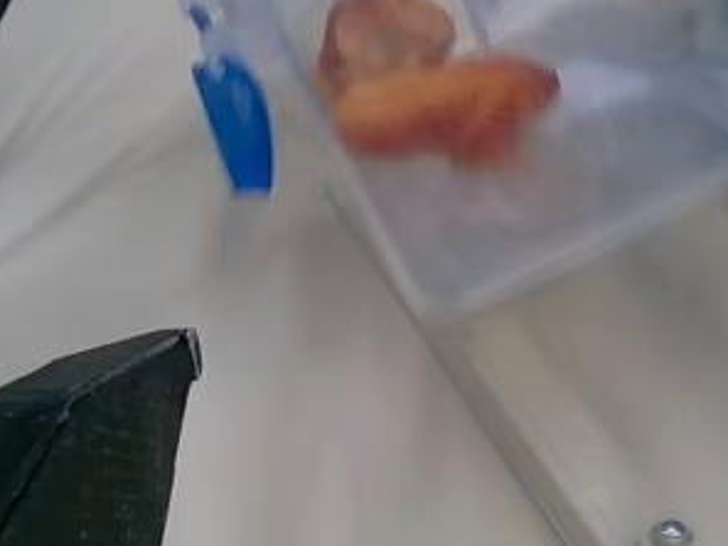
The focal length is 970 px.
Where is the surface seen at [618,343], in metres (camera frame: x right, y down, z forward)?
(0.078, 0.021, 0.288)

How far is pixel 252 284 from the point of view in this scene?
35.4cm

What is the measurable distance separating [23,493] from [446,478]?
8.26 inches

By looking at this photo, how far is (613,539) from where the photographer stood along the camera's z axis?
221 mm

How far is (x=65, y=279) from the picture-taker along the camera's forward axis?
0.379 meters

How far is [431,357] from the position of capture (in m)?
0.305

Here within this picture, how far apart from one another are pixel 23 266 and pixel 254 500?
0.161 metres

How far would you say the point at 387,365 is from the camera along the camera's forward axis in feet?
1.005

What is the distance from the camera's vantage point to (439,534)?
25.7 centimetres

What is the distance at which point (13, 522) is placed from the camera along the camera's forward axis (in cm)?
6.8

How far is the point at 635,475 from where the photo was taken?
237mm

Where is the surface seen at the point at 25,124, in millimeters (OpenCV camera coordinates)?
(-154, -69, 471)

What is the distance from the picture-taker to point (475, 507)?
0.260 meters

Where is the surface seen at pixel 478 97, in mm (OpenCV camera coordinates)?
(32, -48, 263)

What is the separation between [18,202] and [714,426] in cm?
29.9
